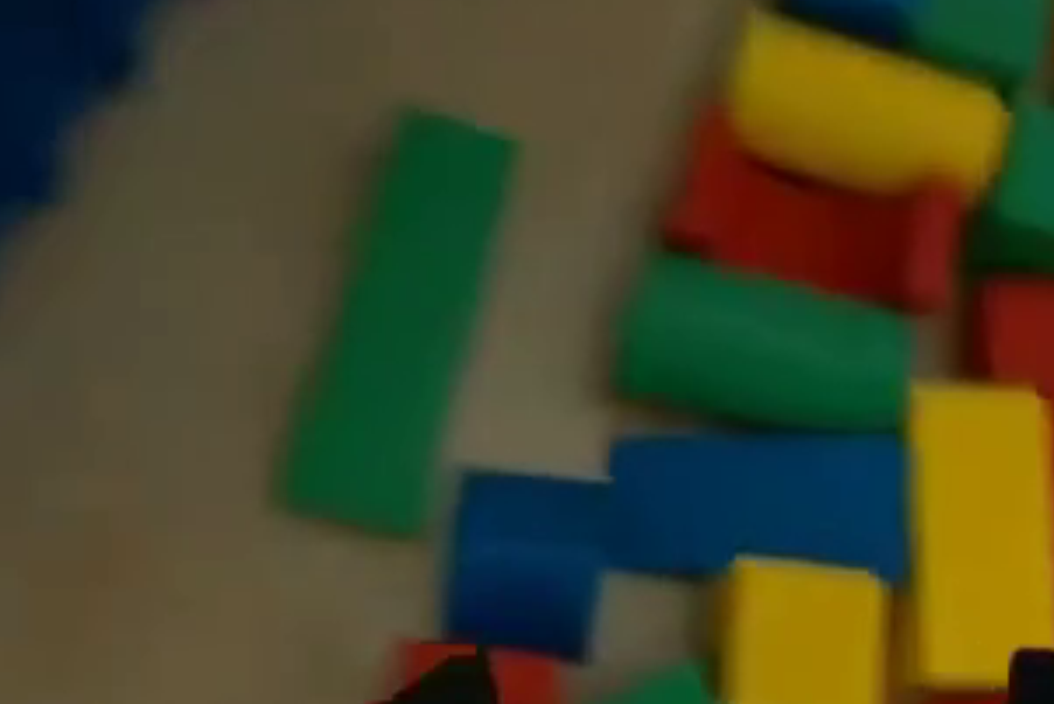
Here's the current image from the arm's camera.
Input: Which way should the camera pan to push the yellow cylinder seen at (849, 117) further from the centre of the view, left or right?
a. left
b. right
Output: a.
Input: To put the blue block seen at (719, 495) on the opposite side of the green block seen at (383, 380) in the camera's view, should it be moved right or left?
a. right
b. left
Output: b.
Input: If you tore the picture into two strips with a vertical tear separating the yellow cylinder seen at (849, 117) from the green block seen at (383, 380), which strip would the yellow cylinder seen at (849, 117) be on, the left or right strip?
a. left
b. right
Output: b.
